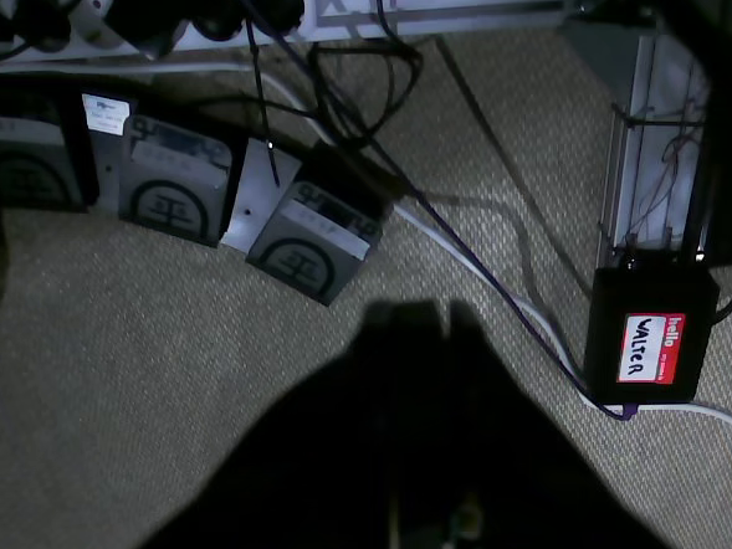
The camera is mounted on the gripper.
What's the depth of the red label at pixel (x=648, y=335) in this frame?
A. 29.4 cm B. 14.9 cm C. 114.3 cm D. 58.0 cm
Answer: D.
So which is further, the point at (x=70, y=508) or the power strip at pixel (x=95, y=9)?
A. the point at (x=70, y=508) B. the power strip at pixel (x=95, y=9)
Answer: A.
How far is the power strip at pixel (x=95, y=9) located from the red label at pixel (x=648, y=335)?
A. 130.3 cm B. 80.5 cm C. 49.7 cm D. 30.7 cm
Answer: C.
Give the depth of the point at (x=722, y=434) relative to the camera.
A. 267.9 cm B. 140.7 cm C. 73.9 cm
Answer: C.
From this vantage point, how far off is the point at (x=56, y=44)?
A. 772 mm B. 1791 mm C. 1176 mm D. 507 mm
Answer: D.
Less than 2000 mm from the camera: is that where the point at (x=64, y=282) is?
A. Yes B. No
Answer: A.
